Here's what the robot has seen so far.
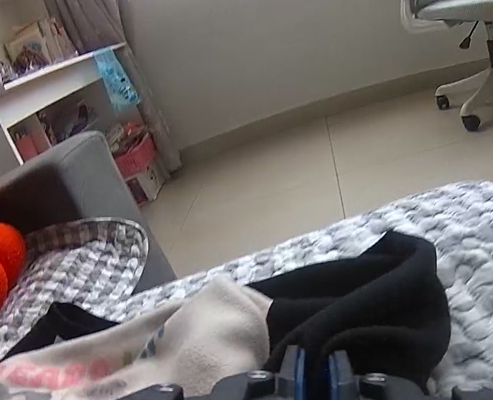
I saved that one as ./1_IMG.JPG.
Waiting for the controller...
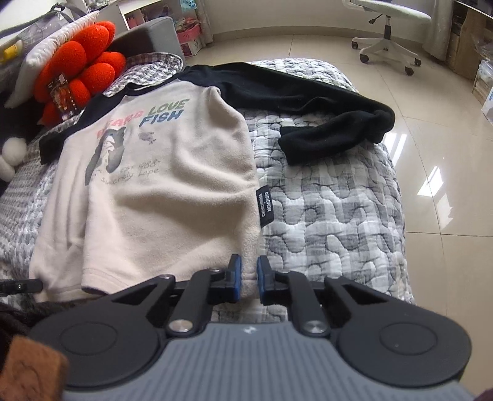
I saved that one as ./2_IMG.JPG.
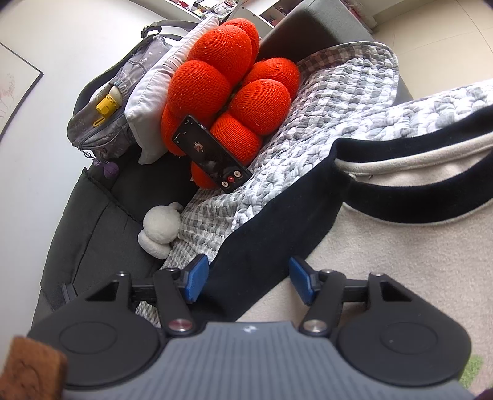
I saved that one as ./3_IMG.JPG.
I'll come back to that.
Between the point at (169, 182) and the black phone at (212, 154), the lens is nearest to the black phone at (212, 154).
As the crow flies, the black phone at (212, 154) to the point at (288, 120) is 16 cm.
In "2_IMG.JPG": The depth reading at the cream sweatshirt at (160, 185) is 20 cm.
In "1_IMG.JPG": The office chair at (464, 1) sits 125 cm from the camera.
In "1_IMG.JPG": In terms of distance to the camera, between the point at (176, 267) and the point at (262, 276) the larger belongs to the point at (176, 267).
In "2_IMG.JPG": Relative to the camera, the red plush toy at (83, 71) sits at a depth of 51 cm.
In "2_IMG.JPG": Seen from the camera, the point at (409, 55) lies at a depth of 109 cm.
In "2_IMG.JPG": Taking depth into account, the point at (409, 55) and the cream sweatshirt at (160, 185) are 187 cm apart.
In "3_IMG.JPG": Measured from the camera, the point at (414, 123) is 14 cm away.
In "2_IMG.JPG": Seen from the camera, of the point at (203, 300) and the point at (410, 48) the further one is the point at (410, 48).
